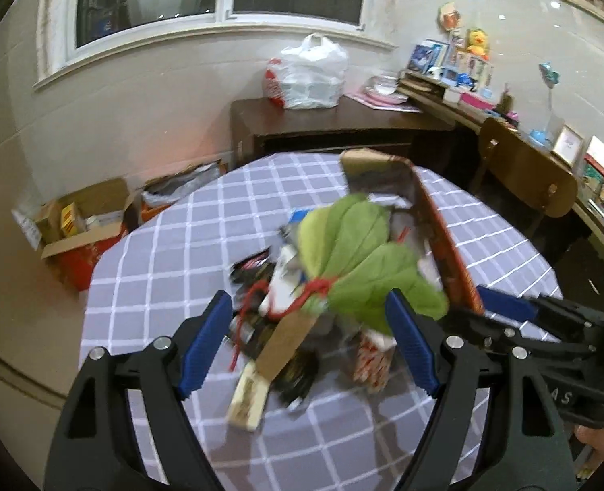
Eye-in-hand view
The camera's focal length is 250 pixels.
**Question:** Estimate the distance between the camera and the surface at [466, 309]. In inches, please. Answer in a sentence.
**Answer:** Judging by eye, the surface at [466, 309] is 4.7 inches from the camera.

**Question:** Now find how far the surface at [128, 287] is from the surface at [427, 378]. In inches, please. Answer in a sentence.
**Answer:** The straight-line distance between the surface at [427, 378] and the surface at [128, 287] is 9.3 inches.

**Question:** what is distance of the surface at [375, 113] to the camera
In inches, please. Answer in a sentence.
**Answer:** The distance from the camera to the surface at [375, 113] is 32.0 inches.

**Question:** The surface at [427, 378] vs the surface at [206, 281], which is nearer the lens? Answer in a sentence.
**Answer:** From the camera's viewpoint, the closer of the surface at [427, 378] and the surface at [206, 281] is the surface at [427, 378].

